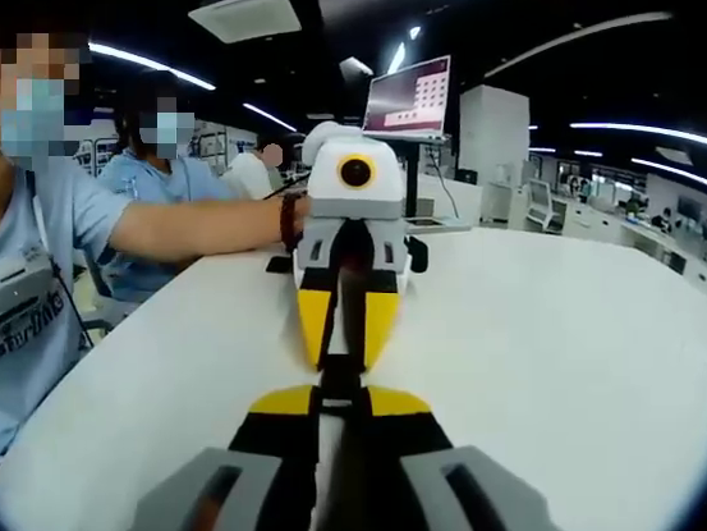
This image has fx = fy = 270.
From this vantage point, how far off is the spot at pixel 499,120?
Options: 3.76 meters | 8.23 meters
3.76 meters
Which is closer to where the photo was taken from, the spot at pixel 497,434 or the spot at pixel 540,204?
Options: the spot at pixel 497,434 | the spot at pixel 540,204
the spot at pixel 497,434
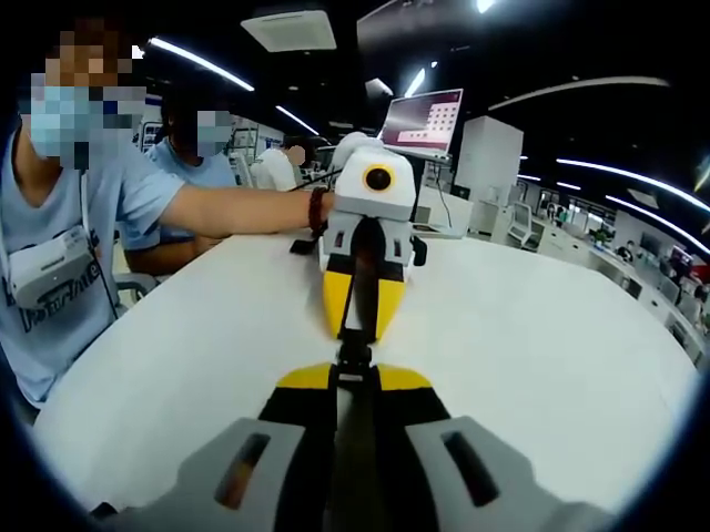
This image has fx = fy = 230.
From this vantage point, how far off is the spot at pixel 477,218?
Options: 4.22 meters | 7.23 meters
4.22 meters
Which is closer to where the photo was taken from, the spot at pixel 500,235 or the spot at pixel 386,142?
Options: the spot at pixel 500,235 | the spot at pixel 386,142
the spot at pixel 386,142
